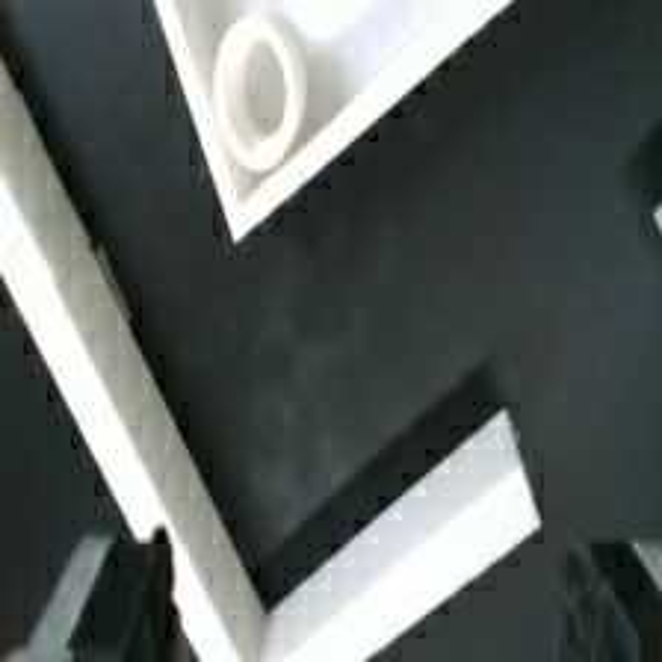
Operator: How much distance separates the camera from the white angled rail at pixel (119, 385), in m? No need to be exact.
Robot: Looks like 0.23 m.
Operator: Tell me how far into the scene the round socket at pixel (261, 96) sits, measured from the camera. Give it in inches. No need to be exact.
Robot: I'd estimate 8 in.
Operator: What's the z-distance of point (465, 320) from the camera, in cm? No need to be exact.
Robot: About 22 cm from the camera.
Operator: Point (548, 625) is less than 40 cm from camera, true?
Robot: Yep
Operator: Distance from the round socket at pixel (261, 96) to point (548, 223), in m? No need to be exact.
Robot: The distance is about 0.13 m.
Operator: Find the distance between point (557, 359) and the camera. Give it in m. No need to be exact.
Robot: 0.22 m from the camera.
